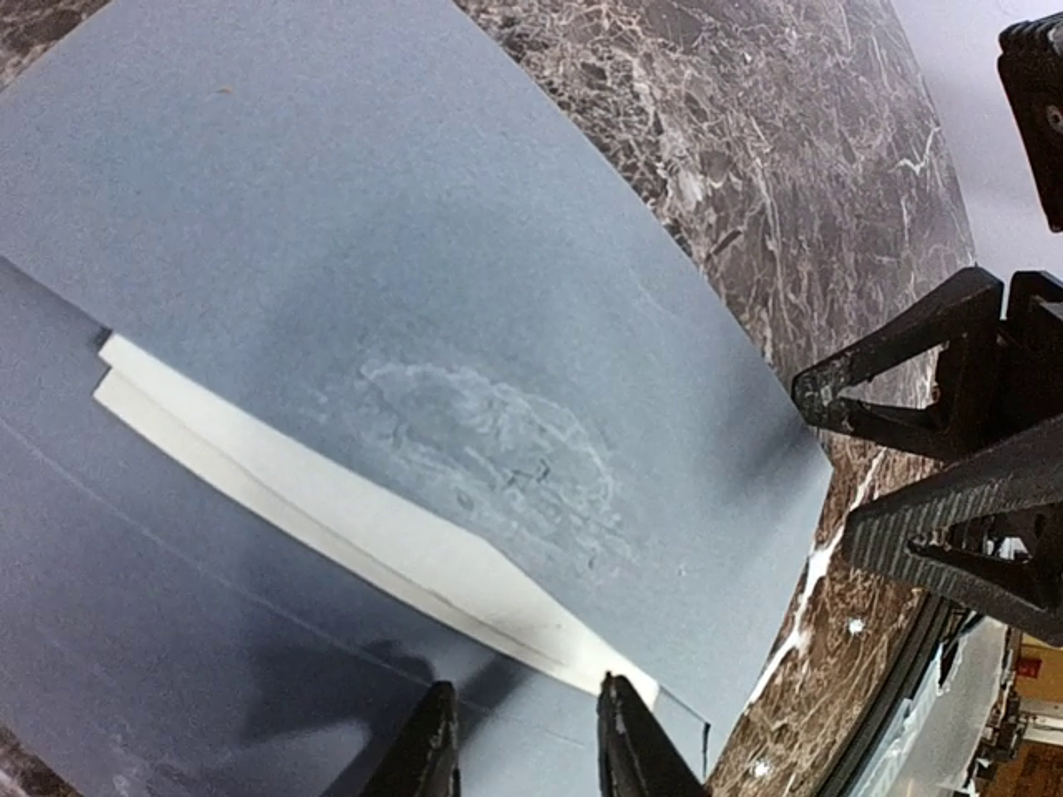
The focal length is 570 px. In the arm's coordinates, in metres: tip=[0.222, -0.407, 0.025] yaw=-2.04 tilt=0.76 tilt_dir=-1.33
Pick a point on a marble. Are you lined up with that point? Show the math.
Marble: pixel (769, 125)
Spot straight below the gripper: (506, 688)
Gap right in the image ≈ 0.110 m
Gap up in the image ≈ 0.151 m
Image right, in the arm's axes = (cos(yaw), sin(yaw)) = (cos(-2.04), sin(-2.04)) = (-0.452, -0.892)
Image up, in the arm's axes = (-sin(yaw), cos(yaw)) = (0.892, -0.452)
Move = gap right * image right + gap up * image up = 0.110 * (-0.452, -0.892) + 0.151 * (0.892, -0.452) = (0.085, -0.166) m
New position = tip + move = (0.222, -0.407) + (0.085, -0.166) = (0.307, -0.573) m
Distance to move = sqrt(0.085^2 + (-0.166)^2) = 0.186 m
Lined up (within 0.02 m)? 0.186 >= 0.02, so no
